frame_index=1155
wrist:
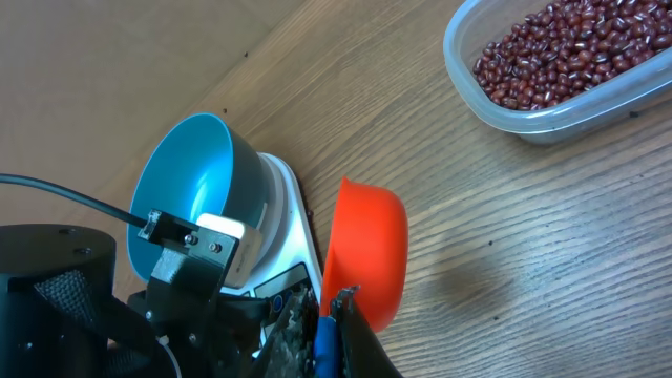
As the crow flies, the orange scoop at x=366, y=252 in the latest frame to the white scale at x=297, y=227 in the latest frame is 0.215 m.
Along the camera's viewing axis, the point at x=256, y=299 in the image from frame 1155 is 0.290 m out.
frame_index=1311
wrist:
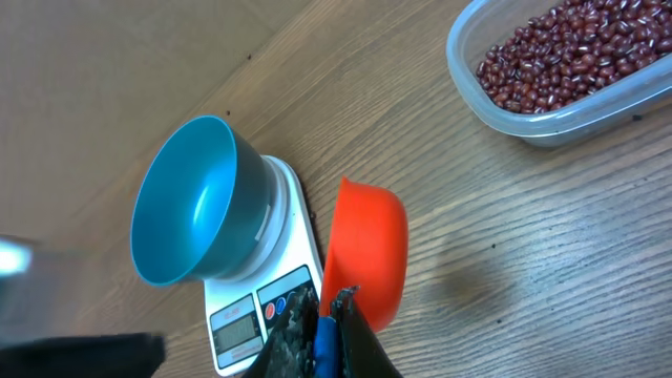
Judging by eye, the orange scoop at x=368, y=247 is 0.121 m from the camera.
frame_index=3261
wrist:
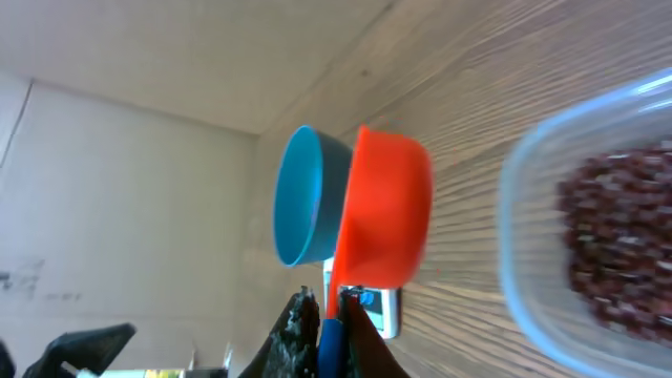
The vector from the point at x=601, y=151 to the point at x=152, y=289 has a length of 1.141 m.
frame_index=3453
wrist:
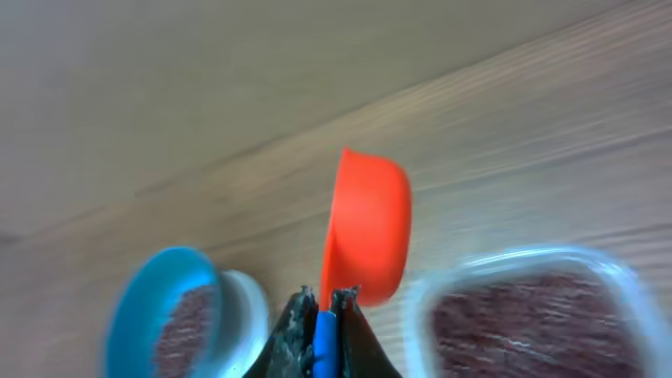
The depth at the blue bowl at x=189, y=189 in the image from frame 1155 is 0.396 m.
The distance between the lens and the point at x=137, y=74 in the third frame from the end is 0.520 m.
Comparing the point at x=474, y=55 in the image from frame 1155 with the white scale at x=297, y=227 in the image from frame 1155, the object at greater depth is the white scale at x=297, y=227 in the image from frame 1155.
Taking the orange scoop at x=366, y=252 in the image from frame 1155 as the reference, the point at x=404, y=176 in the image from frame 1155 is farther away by 0.185 m.
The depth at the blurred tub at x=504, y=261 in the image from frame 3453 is 0.262 m.
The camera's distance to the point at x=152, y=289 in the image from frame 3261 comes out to 1.025 m.
